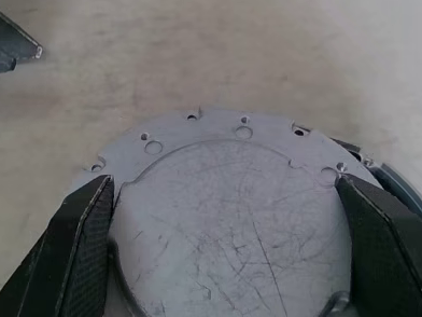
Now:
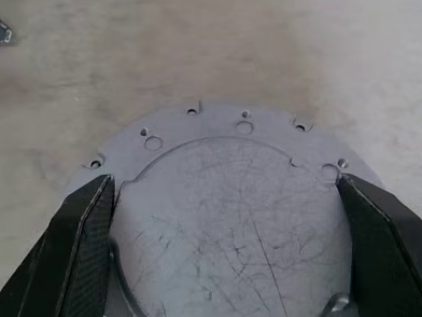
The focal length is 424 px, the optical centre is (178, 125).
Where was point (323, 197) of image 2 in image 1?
moved
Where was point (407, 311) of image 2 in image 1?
on the gripper
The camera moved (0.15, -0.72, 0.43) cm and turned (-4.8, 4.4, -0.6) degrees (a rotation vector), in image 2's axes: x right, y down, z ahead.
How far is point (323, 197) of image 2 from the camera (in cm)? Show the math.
Same point in image 1: it moved, so can't triangulate
Depth by eye ≈ 10.2 cm
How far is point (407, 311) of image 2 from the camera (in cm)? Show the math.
Same point in image 1: it moves with the camera, so can't triangulate
Depth by eye ≈ 7.0 cm
